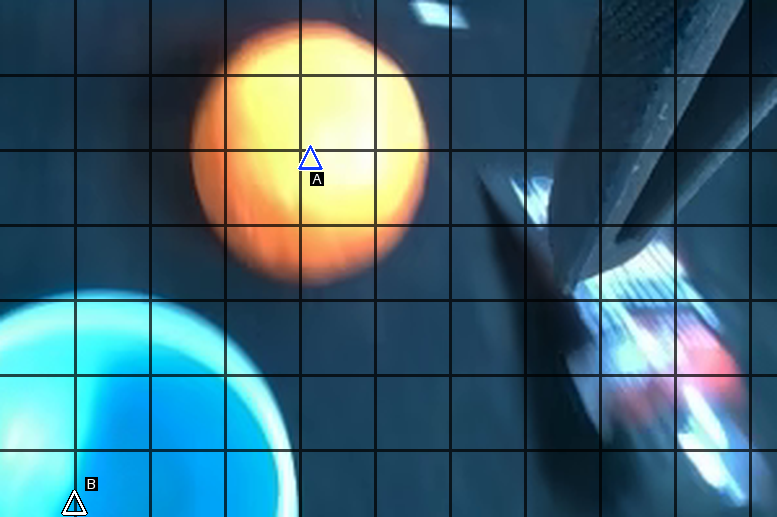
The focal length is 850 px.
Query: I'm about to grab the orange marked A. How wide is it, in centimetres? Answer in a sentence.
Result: The breadth of the orange marked A is about 6.8 centimetres.
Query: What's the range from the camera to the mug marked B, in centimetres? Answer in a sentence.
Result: The camera is separated from the mug marked B by 24.6 centimetres.
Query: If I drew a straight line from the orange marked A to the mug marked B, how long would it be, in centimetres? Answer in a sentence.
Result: The estimated distance from the mug marked B to the orange marked A is 12.2 centimetres.
